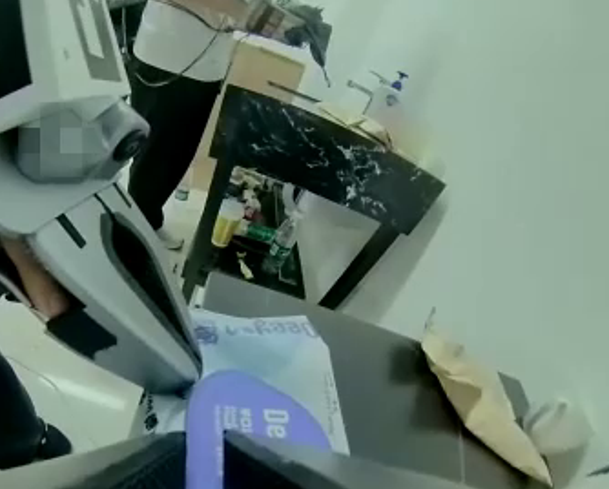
Where in the image can you see any pack?
(268, 360)
What's the range from the camera to the spot at pixel (157, 99), in cm?
roughly 83.4 centimeters
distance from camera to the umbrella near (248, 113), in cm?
The camera can't see the umbrella from here.
